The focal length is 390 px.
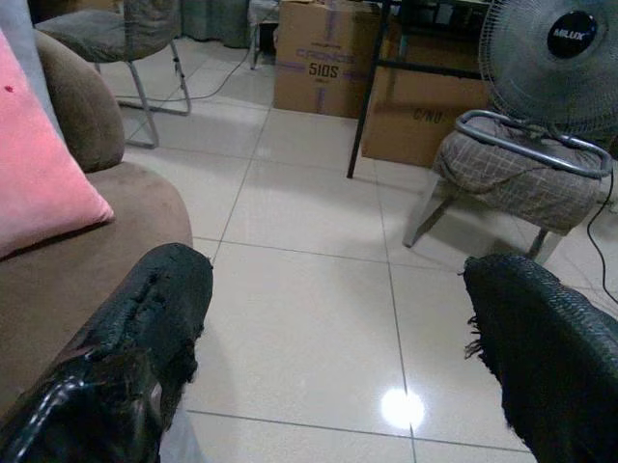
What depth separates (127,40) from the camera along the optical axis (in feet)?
4.521

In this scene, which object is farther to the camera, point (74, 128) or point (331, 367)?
point (331, 367)

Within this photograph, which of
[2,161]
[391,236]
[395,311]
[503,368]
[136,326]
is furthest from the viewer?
[391,236]

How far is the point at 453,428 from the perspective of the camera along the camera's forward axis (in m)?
0.861

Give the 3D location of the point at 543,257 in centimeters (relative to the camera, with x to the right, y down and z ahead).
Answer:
(61.9, 7.4, 103.2)

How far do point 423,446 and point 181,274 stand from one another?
90.7 cm

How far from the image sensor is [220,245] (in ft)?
4.009

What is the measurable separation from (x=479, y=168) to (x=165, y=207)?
0.777m

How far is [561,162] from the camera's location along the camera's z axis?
96.4 cm

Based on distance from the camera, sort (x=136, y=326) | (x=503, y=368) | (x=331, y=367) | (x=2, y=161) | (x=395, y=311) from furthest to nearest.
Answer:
(x=395, y=311), (x=331, y=367), (x=2, y=161), (x=503, y=368), (x=136, y=326)

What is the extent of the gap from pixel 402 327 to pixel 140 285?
1.041m

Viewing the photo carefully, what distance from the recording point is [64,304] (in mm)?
546

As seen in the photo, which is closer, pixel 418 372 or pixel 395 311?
pixel 418 372

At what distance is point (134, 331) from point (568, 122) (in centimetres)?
124.1

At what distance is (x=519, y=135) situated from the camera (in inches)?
44.08

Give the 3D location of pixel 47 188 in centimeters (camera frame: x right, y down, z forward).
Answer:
(-38.9, -6.0, 58.0)

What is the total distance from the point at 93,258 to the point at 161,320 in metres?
0.635

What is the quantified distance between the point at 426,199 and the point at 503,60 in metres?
0.417

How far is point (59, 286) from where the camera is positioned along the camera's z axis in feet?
1.850

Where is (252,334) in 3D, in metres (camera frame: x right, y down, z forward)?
(-0.143, 0.266, 0.987)

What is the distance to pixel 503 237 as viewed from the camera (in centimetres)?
139.7

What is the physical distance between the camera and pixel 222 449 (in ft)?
2.575

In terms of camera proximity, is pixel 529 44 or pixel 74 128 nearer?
pixel 74 128
